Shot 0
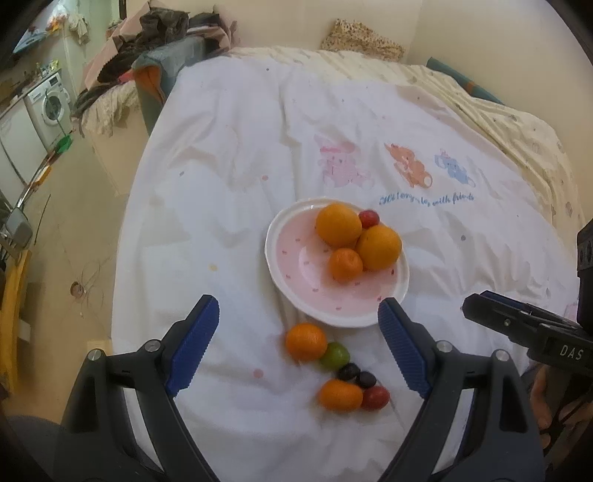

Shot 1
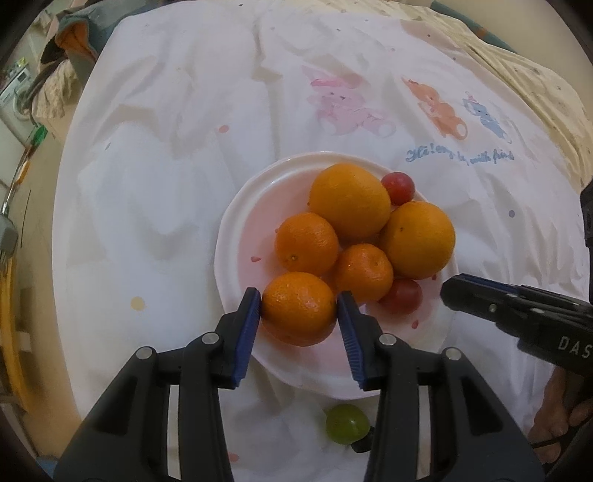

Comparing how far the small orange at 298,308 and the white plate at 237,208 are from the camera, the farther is the white plate.
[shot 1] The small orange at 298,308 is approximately 4 cm in width.
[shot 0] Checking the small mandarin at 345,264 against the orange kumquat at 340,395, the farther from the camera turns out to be the small mandarin.
